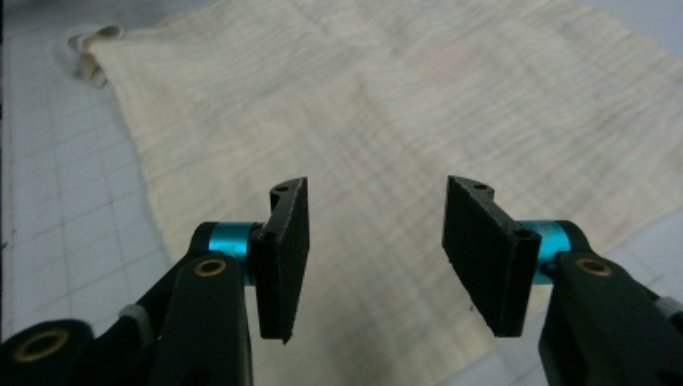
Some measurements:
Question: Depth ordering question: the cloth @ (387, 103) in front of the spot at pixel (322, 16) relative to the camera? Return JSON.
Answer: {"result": true}

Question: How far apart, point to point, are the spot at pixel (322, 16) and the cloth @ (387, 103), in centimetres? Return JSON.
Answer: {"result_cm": 9.6}

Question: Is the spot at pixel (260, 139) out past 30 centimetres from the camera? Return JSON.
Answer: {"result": false}

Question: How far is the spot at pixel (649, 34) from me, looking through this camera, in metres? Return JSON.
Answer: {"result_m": 0.206}

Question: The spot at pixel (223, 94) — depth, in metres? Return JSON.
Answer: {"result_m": 0.207}

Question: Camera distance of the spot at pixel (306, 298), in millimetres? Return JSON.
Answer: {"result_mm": 138}

